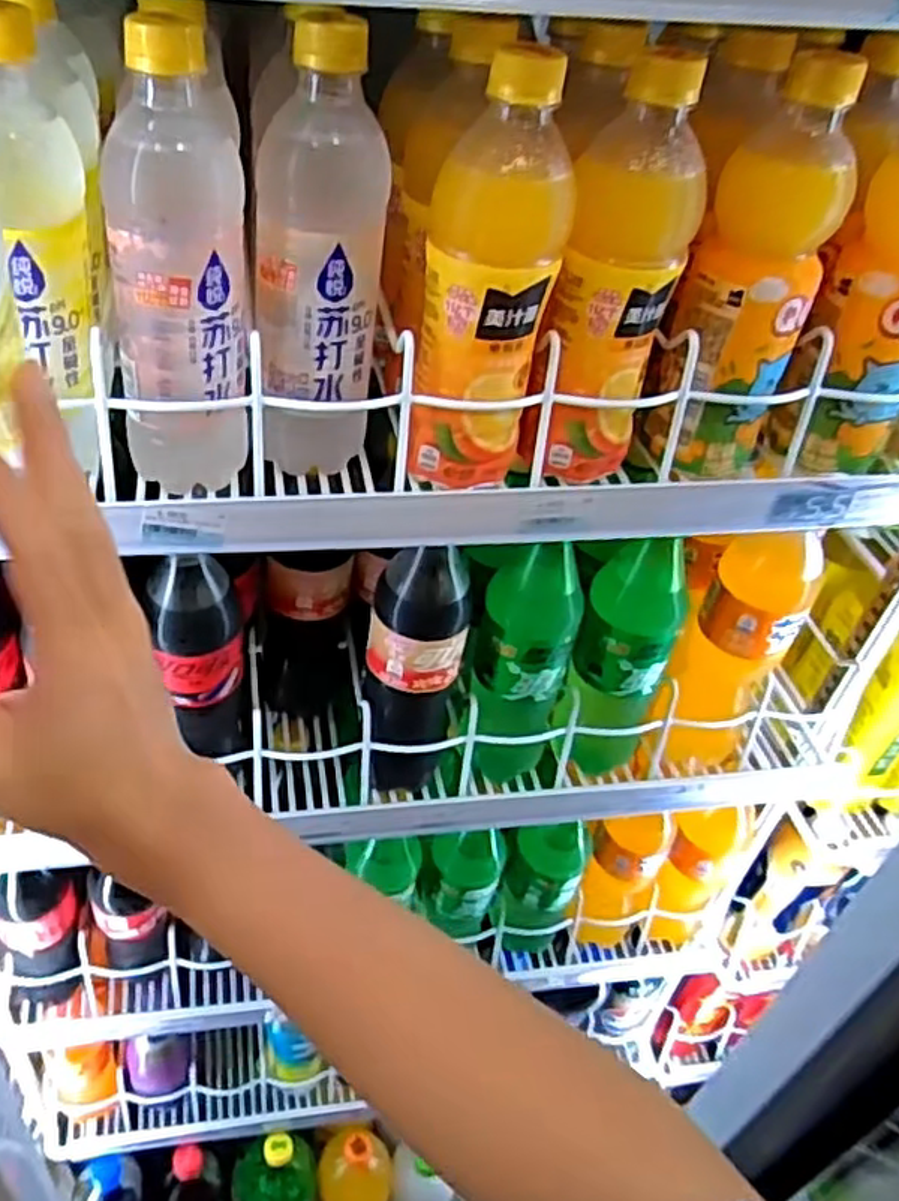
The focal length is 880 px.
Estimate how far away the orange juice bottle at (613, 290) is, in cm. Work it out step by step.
Opposite edges: (665, 45), (586, 484)
Actual size ≈ 22.2 cm
Apparent size = √((665 − 586)² + (484 − 45)²) = 446 px
Distance = focal length × actual size ÷ apparent size = 880 × 22.2 ÷ 446 = 43.8 cm
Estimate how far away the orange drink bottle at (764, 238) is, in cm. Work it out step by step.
Opposite edges: (839, 50), (674, 478)
Actual size ≈ 23.0 cm
Apparent size = √((839 − 674)² + (478 − 50)²) = 459 px
Distance = focal length × actual size ÷ apparent size = 880 × 23.0 ÷ 459 = 44.1 cm
